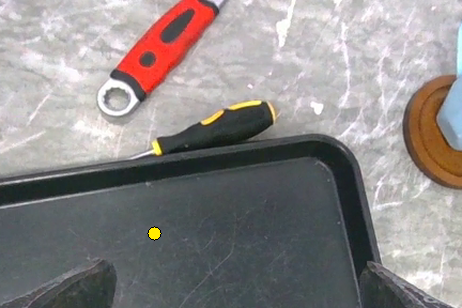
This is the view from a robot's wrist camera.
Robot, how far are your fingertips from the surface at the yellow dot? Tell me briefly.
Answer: 23.7 centimeters from the fingertips.
